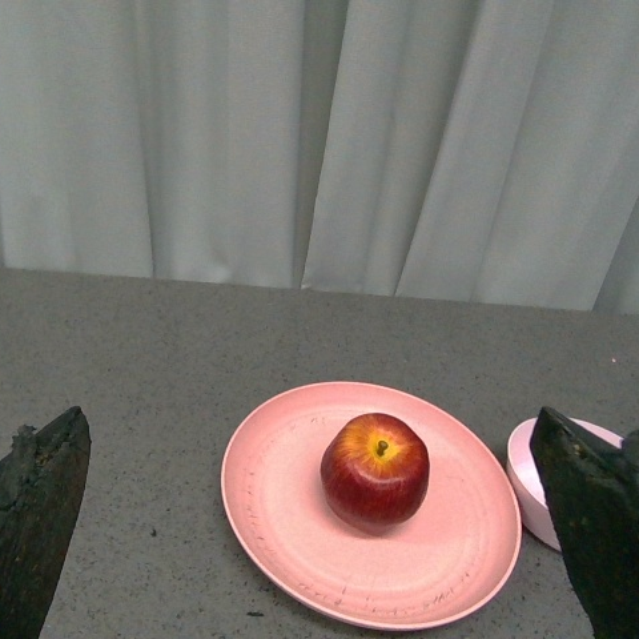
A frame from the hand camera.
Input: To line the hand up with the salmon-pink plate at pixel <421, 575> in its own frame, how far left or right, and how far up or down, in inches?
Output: Move 4.2 inches to the right and 10.8 inches down.
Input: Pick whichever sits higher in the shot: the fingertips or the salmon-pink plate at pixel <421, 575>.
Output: In the shot, the fingertips appear higher than the salmon-pink plate at pixel <421, 575>.
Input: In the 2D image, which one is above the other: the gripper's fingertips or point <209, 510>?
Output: In the 2D image, the gripper's fingertips are above point <209, 510>.
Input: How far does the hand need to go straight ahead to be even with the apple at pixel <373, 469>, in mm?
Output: That'd be 192 millimeters.
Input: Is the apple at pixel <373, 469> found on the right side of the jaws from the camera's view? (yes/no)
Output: Yes.
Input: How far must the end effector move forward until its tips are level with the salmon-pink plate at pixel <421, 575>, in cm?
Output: Estimated 15.8 centimeters.
